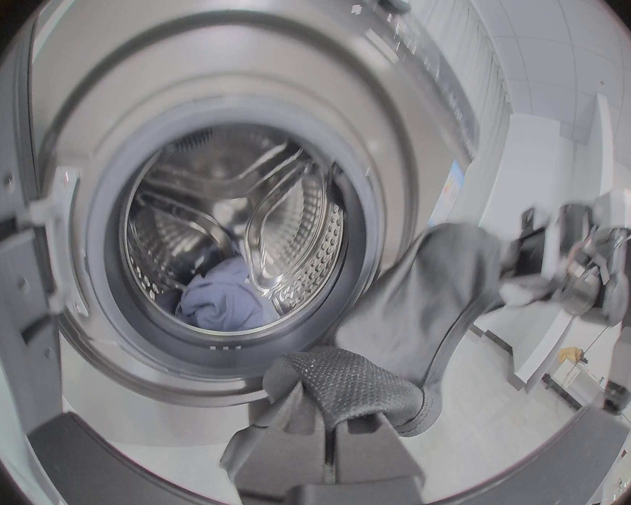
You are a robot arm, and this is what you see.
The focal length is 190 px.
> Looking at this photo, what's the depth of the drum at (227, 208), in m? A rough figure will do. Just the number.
0.40
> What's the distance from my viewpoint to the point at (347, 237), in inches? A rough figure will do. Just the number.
11
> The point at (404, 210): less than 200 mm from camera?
nope
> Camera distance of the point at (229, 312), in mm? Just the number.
291
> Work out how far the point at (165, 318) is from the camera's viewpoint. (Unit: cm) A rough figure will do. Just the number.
21
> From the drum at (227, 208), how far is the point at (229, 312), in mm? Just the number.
231
